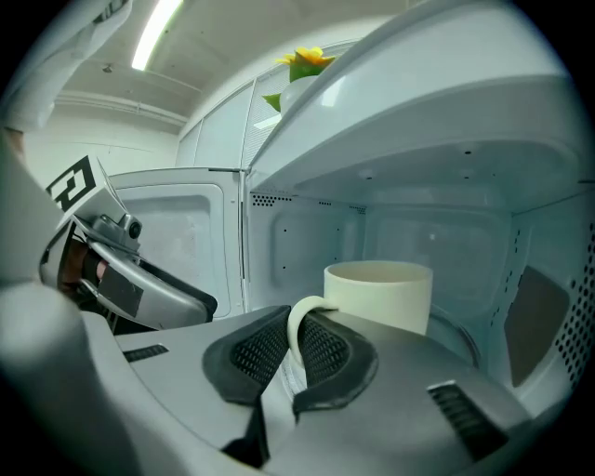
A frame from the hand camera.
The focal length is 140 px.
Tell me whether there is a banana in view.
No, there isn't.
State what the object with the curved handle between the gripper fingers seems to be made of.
It seems to be made of glazed ceramic.
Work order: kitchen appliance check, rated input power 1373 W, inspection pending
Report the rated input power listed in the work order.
The rated input power listed is 1373 W.
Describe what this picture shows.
A robot gripper holds a cream-colored mug by its handle inside what looks like an open microwave, with another gripper at the left and a yellow flower on top.
Depth estimate for the white cup at column 377, row 292, please. (Unit: centimetres)
7.9
